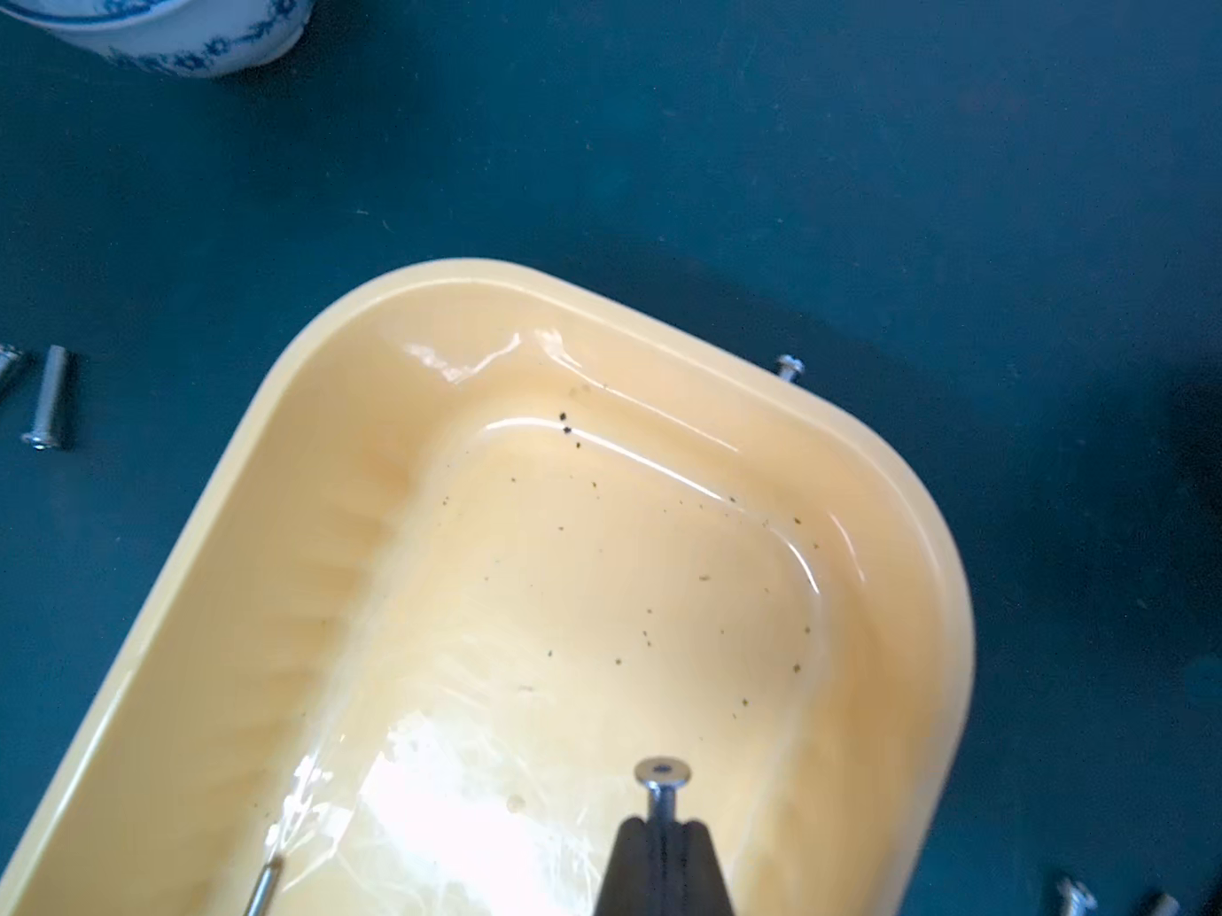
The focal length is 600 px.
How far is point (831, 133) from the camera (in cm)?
21.0
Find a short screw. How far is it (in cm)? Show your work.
Position in the image: (43, 433)
Opposite edges: (40, 449), (49, 347)
Size in pixels = √((49 - 40)² + (449 - 347)²) = 102 px
Real size ≈ 3.6 cm
Depth = focal length · real size / size in pixels = 600 · 3.6 / 102 = 21.2 cm
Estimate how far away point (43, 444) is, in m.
0.205
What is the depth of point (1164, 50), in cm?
20.8
